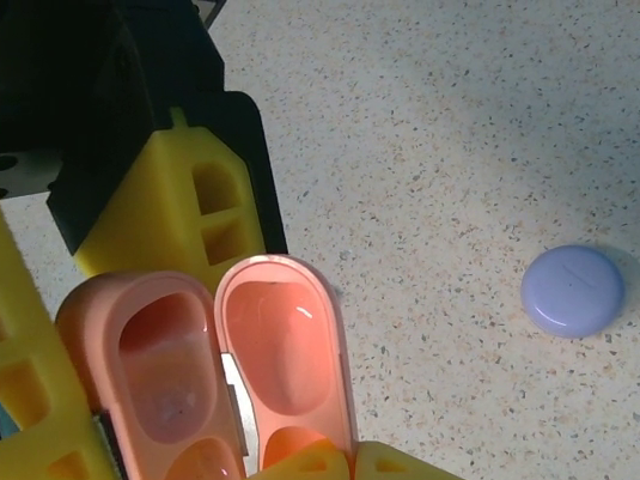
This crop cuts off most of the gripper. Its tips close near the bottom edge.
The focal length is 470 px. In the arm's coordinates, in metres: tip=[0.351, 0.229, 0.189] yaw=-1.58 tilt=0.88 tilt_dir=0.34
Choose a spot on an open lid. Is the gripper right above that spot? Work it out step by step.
Open lid: at (284, 347)
Going straight down, the gripper lands at: (484, 462)
Gap right in the image ≈ -0.005 m
Gap up in the image ≈ 0.021 m
Image right, in the arm's axes = (cos(yaw), sin(yaw)) = (cos(-1.58), sin(-1.58)) = (-0.009, -1.000)
Image up, in the arm's axes = (-sin(yaw), cos(yaw)) = (1.000, -0.009)
Move = gap right * image right + gap up * image up = -0.005 * (-0.009, -1.000) + 0.021 * (1.000, -0.009) = (0.021, 0.005) m
Target = tip + move = (0.351, 0.229) + (0.021, 0.005) = (0.372, 0.234) m
Distance to move = sqrt(0.021^2 + 0.005^2) = 0.022 m
Lined up (within 0.02 m)? 0.022 >= 0.02, so no
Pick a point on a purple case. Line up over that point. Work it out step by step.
Purple case: at (573, 291)
Going straight down, the gripper lands at: (484, 462)
Gap right in the image ≈ 0.056 m
Gap up in the image ≈ 0.082 m
Image right, in the arm's axes = (cos(yaw), sin(yaw)) = (cos(-1.58), sin(-1.58)) = (-0.009, -1.000)
Image up, in the arm's axes = (-sin(yaw), cos(yaw)) = (1.000, -0.009)
Move = gap right * image right + gap up * image up = 0.056 * (-0.009, -1.000) + 0.082 * (1.000, -0.009) = (0.081, -0.057) m
Target = tip + move = (0.351, 0.229) + (0.081, -0.057) = (0.432, 0.172) m
Distance to move = sqrt(0.081^2 + (-0.057)^2) = 0.099 m
Lined up already (within 0.02 m)? 0.099 >= 0.02, so no
